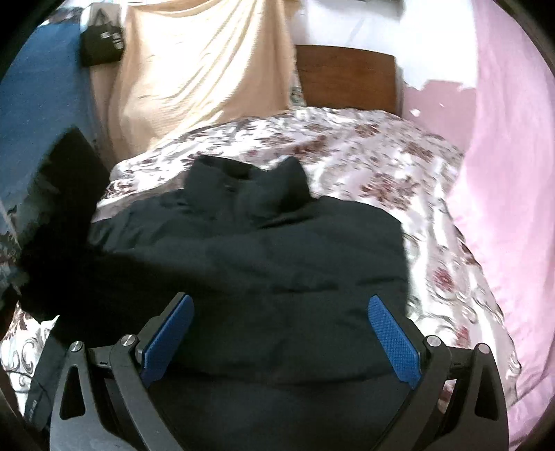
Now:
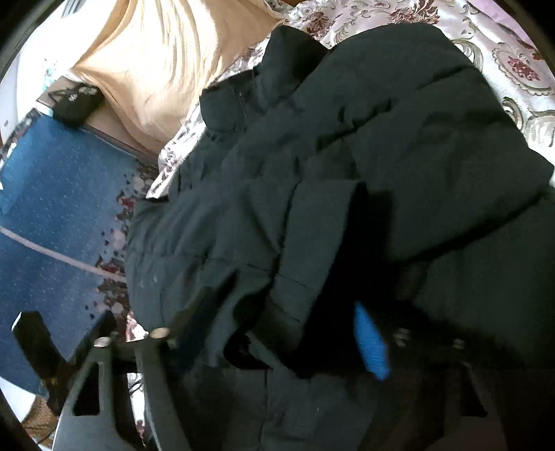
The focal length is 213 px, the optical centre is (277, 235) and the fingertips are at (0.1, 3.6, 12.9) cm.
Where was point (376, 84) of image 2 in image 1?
[334, 265]
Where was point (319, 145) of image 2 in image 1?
[273, 290]
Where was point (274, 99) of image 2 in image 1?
[251, 213]
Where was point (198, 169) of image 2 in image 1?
[153, 221]
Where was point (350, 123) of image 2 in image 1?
[302, 286]
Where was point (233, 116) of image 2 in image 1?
[209, 200]
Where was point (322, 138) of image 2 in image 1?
[277, 286]
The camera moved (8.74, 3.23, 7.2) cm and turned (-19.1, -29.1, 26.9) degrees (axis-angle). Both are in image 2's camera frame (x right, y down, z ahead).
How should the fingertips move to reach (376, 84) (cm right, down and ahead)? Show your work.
Match in image 1: (334, 265)
Lens distortion: too large to triangulate
Depth by eye ~ 13.0 cm
Right of the camera ~ 8.3 cm
Down from the camera ~ -12.6 cm
Offset = (right, down, depth) - fingertips = (8.3, -12.6, 13.0) - (0.1, 3.6, 12.9) = (8.2, -16.2, 0.1) cm
Would the fingertips close on that exact spot? no
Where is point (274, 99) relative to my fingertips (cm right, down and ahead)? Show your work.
Match in image 1: (251, 213)
Lens distortion: large, but it has little effect on this depth
Without the rotation = (251, 213) rotated by (19.1, 29.1, -26.9) degrees = (335, 122)
Shift in x = 335 - 274 = 61 px
Pixels from centre = 335 - 277 = 58 px
Depth = (focal length * move right - pixels from centre * move ahead) / shift = (213 * 8.74 - 58 * 7.2) / 61 = (1861.62 - 417.6) / 61 = 1444.02 / 61 = 23.7 cm
Right of the camera ~ -0.4 cm
Down from the camera ~ -17.8 cm
Offset = (right, down, depth) - fingertips = (-0.4, -17.8, 23.7) - (0.1, 3.6, 12.9) = (-0.5, -21.4, 10.8) cm
Would the fingertips close on that exact spot? no
